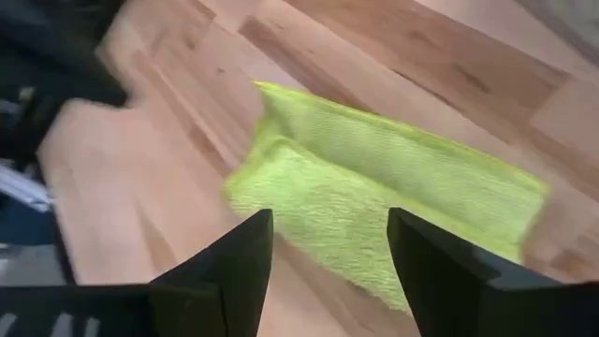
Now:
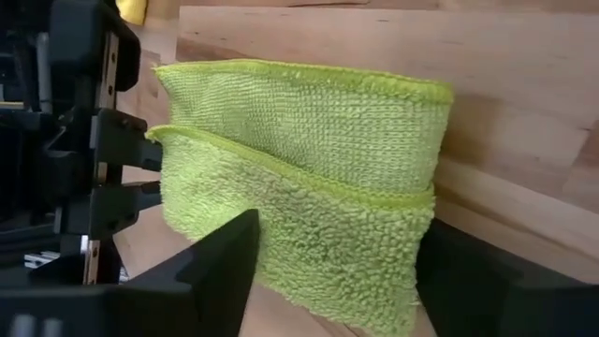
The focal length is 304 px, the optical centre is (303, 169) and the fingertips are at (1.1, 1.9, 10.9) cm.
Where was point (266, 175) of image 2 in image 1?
[392, 203]
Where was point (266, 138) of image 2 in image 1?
[393, 178]
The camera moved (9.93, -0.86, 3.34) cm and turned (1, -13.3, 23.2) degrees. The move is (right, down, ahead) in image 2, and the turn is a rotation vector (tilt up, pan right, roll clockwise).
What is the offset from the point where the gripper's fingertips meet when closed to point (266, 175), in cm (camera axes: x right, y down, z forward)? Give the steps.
Match in image 1: (392, 203)
Lens distortion: small
With the camera's turn undone = (392, 203) rotated by (-1, 13.3, -23.2) degrees = (482, 155)
Parallax in x = 482 - 266 = 216 px
Pixels from centre = 482 - 303 = 179 px
Depth = (focal length * move right - pixels from centre * move ahead) / parallax = (304 * 9.93 - 179 * 3.34) / 216 = (3018.72 - 597.86) / 216 = 2420.86 / 216 = 11.2 cm
Right of the camera = (x - centre x) * depth / focal length = (266 - 303) * 11.2 / 304 = -1.4 cm
Down from the camera = (y - centre y) * depth / focal length = (175 - 169) * 11.2 / 304 = 0.2 cm
From the fingertips = (right, down, depth) - fingertips = (-1.4, 0.2, 11.2) - (1.1, 1.9, 10.9) = (-2.5, -1.7, 0.3) cm
Between the fingers? maybe
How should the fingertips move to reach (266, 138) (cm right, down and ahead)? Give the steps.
Match in image 1: (393, 178)
Lens distortion: small
With the camera's turn undone = (393, 178) rotated by (-1, 13.3, -23.2) degrees = (472, 129)
Parallax in x = 472 - 266 = 206 px
Pixels from centre = 472 - 303 = 169 px
Depth = (focal length * move right - pixels from centre * move ahead) / parallax = (304 * 9.93 - 169 * 3.34) / 206 = (3018.72 - 564.46) / 206 = 2454.26 / 206 = 11.9 cm
Right of the camera = (x - centre x) * depth / focal length = (266 - 303) * 11.9 / 304 = -1.4 cm
Down from the camera = (y - centre y) * depth / focal length = (138 - 169) * 11.9 / 304 = -1.2 cm
From the fingertips = (right, down, depth) - fingertips = (-1.4, -1.2, 11.9) - (1.1, 1.9, 10.9) = (-2.5, -3.1, 1.0) cm
Between the fingers? no
